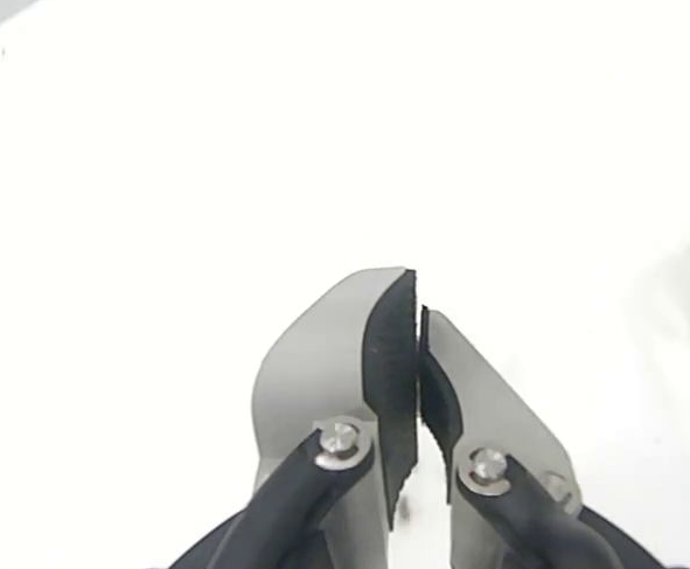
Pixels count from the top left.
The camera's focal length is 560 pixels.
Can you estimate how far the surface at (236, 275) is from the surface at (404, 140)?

10.2 cm

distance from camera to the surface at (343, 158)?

27.9 cm

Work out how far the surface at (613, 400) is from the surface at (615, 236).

7.0 cm

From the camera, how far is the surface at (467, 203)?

24.9 cm

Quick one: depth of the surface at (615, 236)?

22.2 cm

